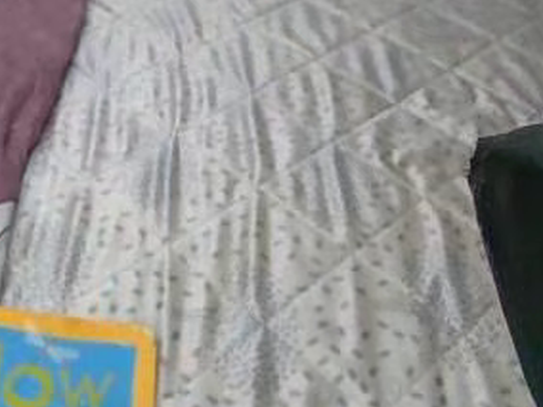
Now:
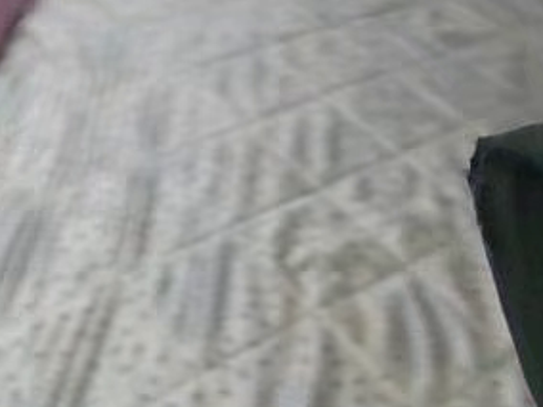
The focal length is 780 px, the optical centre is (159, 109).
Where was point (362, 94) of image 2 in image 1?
[405, 25]
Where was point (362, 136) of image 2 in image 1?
[416, 58]
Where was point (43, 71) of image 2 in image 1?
[127, 31]
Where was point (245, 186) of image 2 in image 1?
[335, 107]
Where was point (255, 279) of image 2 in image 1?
[370, 177]
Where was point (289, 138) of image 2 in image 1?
[358, 65]
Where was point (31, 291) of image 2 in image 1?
[192, 207]
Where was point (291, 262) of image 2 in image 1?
[394, 161]
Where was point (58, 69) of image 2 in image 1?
[140, 28]
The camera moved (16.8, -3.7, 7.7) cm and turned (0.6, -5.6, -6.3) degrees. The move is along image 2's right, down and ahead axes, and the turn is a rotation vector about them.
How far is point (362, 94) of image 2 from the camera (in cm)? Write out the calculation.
In image 1: (405, 25)
Lens distortion: small
Corrected for the turn = (405, 25) rotated by (-0.6, 5.6, 6.3) degrees = (499, 63)
Disparity in x = 499 - 362 = 137 px
Pixels from centre = 499 - 159 = 340 px
Depth = (focal length * move right - pixels from centre * move ahead) / disparity = (780 * 16.8 - 340 * 7.7) / 137 = (13104 - 2618) / 137 = 10486 / 137 = 76.5 cm
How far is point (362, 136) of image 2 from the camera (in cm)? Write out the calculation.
In image 1: (416, 58)
Lens distortion: small
Corrected for the turn = (416, 58) rotated by (-0.6, 5.6, 6.3) degrees = (507, 98)
Disparity in x = 507 - 362 = 145 px
Pixels from centre = 507 - 159 = 348 px
Depth = (focal length * move right - pixels from centre * move ahead) / disparity = (780 * 16.8 - 348 * 7.7) / 145 = (13104 - 2679.6) / 145 = 10424.4 / 145 = 71.9 cm
